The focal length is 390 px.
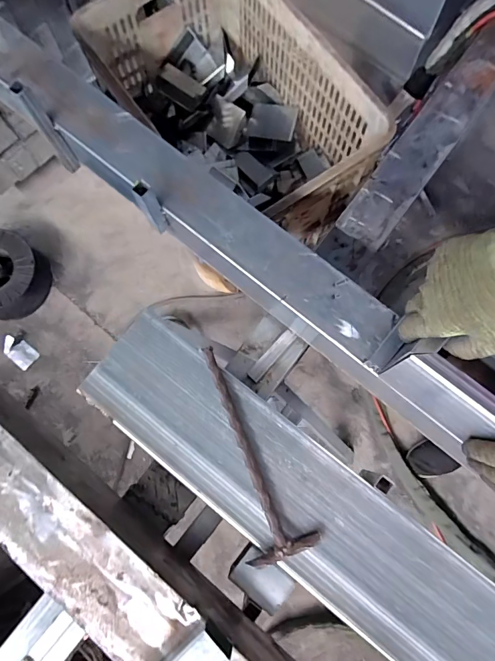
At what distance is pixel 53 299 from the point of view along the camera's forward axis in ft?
4.178

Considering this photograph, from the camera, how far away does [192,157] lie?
0.922 meters

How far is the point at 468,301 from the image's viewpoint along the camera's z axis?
324 millimetres

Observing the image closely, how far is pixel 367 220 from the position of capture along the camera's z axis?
2.077 ft

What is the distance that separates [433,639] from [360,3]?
1135 mm

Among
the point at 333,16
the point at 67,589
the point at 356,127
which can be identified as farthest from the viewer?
the point at 333,16

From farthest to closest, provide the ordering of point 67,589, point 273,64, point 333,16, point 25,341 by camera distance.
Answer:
point 25,341, point 333,16, point 273,64, point 67,589

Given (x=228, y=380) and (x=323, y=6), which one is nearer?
(x=228, y=380)

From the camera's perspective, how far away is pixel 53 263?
1302 mm

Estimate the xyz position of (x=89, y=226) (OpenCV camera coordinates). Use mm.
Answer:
(-530, -335, 1354)

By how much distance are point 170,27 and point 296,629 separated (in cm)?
146.5

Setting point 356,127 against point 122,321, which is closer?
point 356,127

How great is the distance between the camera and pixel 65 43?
46.72 inches

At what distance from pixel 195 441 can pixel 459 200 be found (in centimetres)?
132.1

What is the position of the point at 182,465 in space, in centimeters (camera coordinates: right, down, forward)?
(-8.4, 17.8, 48.0)

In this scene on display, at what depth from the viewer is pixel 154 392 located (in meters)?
0.506

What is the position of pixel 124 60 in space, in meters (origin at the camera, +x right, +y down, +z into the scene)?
(-0.254, -0.544, 0.877)

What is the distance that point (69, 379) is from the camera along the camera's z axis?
3.970ft

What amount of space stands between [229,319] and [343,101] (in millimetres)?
680

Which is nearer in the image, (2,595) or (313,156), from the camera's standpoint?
(313,156)

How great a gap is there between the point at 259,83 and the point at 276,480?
85.4cm

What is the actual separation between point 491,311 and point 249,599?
40.9 centimetres

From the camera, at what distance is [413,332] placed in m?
0.373
